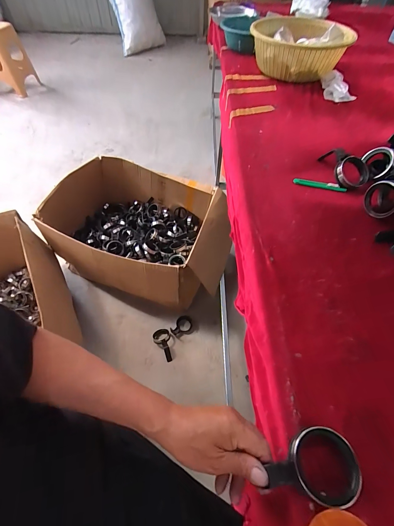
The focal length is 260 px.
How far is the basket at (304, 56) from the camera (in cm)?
95.4
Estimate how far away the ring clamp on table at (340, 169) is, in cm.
59.8
